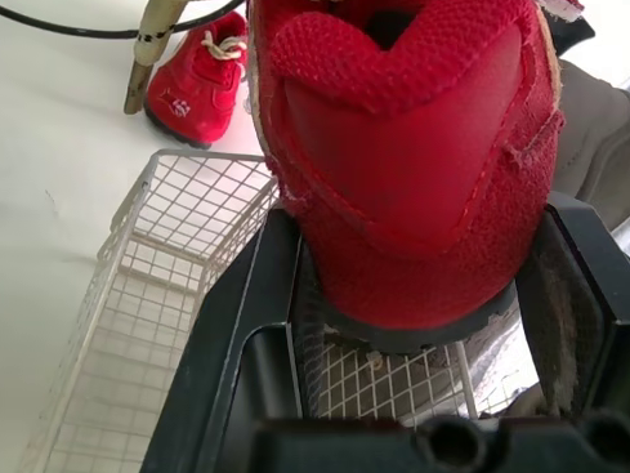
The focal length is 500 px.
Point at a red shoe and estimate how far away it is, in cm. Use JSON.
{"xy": [192, 92], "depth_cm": 43.1}
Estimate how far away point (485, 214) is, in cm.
7.3
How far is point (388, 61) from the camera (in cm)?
6.2
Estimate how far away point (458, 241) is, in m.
0.07
